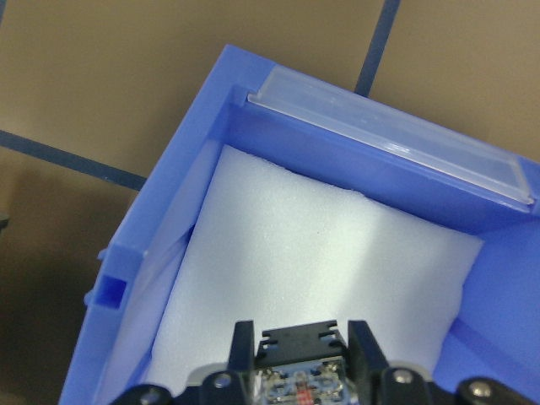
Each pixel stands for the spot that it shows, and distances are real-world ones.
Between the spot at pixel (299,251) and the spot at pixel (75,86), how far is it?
Straight-line distance, the spot at pixel (75,86) to the spot at pixel (299,251): 17.7 centimeters.

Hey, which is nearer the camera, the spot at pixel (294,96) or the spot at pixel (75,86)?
Between the spot at pixel (294,96) and the spot at pixel (75,86), the one that comes first in depth is the spot at pixel (294,96).

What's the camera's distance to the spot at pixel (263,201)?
The camera's distance to the spot at pixel (263,201) comes out to 23.4 centimeters.

